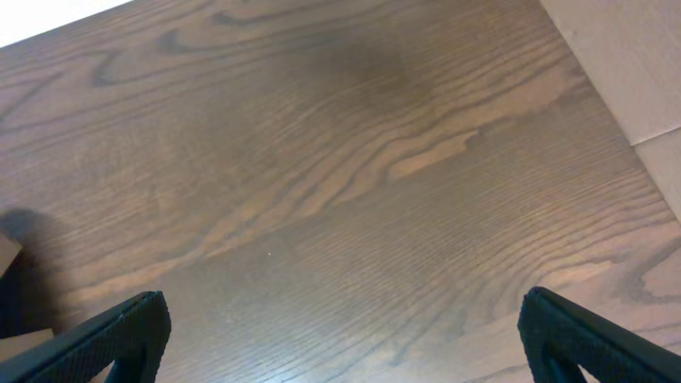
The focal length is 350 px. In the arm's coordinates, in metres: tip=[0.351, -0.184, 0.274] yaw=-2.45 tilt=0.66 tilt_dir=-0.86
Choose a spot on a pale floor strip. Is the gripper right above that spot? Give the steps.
Pale floor strip: at (628, 64)
Going straight down, the gripper lands at: (341, 282)
Error right in the picture ≈ 0.306 m
Error up in the picture ≈ 0.230 m
Picture right, in the arm's axes = (cos(yaw), sin(yaw)) = (cos(-2.45), sin(-2.45)) = (-0.770, -0.638)
Picture up, in the arm's axes = (-sin(yaw), cos(yaw)) = (0.638, -0.770)
Move = error right × picture right + error up × picture up = 0.306 × (-0.770, -0.638) + 0.230 × (0.638, -0.770) = (-0.089, -0.372) m
New position = tip + move = (0.351, -0.184) + (-0.089, -0.372) = (0.262, -0.556) m
Distance to move = √((-0.089)² + (-0.372)²) = 0.382 m
Lined up (within 0.02 m)? 0.382 ≥ 0.02, so no
